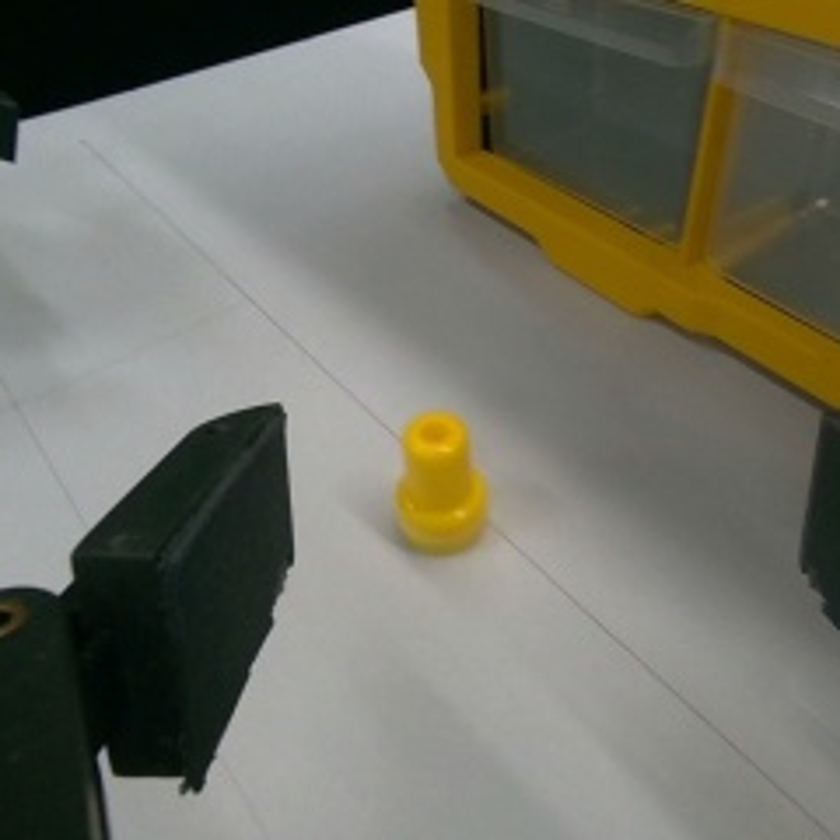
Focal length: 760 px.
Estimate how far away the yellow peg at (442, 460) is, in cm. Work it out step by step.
Real span ≈ 3.9 cm
Edge pixels: (442, 411), (442, 551)
Span in pixels = 551 − 411 = 140 px
Distance = focal length × real span ÷ span in pixels = 760 × 3.9 ÷ 140 = 21.2 cm
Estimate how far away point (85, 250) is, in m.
0.334
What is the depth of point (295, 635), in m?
0.201
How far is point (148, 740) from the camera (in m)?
0.069
